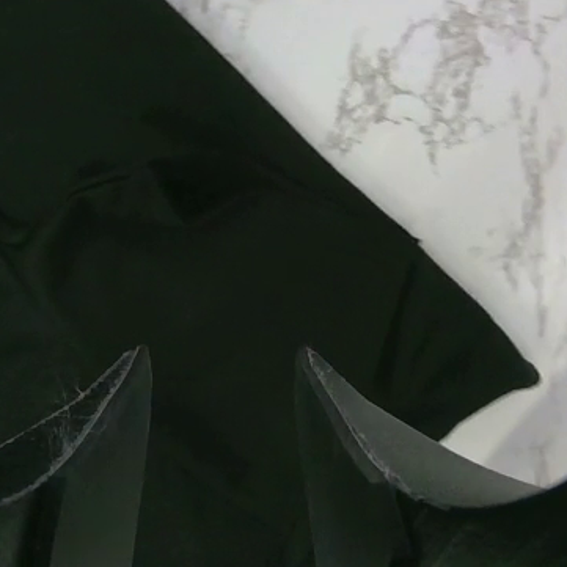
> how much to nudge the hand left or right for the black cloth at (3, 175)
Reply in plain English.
Laterally, the black cloth at (3, 175) lies away from the gripper tips by 89 mm to the left.
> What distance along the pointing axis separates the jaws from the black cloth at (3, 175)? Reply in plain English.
The axial distance from the jaws to the black cloth at (3, 175) is 114 mm.
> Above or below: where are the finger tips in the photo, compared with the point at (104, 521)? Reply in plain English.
The finger tips appear above the point at (104, 521) in the photo.
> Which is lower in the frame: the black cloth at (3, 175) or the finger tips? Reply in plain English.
The finger tips are lower in the frame.
